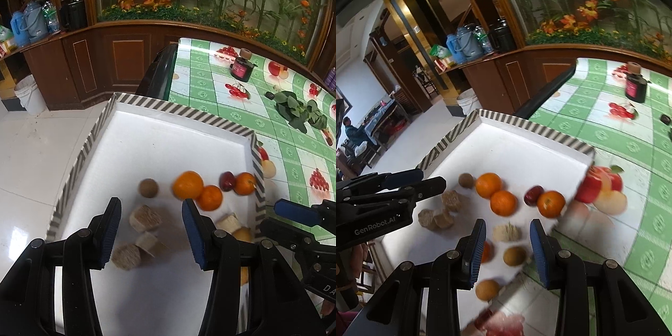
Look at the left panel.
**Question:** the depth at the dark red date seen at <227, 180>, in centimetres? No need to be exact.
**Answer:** It's about 19 centimetres away.

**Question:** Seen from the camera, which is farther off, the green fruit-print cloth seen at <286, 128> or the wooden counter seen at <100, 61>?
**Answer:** The wooden counter is more distant.

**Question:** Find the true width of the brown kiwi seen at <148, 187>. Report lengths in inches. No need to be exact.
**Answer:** I'd estimate 1 inch.

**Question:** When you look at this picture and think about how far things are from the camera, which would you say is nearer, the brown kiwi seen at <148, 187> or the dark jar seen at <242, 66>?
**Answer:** the brown kiwi

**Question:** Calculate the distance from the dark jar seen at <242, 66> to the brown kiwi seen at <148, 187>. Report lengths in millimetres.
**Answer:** Roughly 400 millimetres in a straight line.

